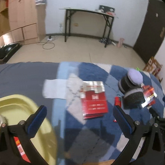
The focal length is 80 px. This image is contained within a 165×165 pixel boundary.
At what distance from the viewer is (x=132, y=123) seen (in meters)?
0.063

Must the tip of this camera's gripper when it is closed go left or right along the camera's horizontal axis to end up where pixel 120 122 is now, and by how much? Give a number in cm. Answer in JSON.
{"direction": "right", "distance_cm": 5.5}

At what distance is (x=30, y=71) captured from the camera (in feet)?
0.888

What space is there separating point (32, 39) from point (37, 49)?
0.392 metres

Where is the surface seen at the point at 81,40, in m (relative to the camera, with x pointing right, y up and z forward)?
(-0.015, 0.934, 1.578)

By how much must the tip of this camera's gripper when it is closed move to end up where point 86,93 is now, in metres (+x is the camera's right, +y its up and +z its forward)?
(0.017, 0.007, 0.071)

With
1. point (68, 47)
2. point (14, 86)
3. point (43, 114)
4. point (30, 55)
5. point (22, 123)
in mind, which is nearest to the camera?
point (22, 123)

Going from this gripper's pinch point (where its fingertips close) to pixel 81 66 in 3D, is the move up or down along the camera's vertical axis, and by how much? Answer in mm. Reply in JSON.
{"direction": "up", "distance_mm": 98}

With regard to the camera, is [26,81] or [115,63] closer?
[26,81]

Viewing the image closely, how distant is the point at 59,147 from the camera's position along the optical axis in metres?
0.147

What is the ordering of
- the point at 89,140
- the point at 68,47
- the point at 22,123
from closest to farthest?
the point at 22,123, the point at 89,140, the point at 68,47

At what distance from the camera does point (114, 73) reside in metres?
0.308

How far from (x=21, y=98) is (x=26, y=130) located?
0.174 m

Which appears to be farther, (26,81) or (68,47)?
(68,47)

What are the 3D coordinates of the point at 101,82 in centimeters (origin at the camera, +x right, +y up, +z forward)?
(5.6, 0.1, 23.0)

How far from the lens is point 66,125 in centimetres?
18.7

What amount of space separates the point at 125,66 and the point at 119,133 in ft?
4.467

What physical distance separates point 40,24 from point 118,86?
1.810 metres

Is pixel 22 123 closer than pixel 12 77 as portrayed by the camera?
Yes

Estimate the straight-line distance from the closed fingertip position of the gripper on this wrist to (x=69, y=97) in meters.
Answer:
0.109

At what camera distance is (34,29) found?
1.074 m

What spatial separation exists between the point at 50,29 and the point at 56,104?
2014mm

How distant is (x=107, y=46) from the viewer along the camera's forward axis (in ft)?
5.316

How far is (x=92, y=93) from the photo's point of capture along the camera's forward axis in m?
0.203

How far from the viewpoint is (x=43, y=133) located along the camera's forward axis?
0.143m

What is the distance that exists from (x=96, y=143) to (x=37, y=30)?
5.941ft

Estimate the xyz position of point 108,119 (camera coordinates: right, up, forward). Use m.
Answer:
(0.078, -0.111, 0.206)
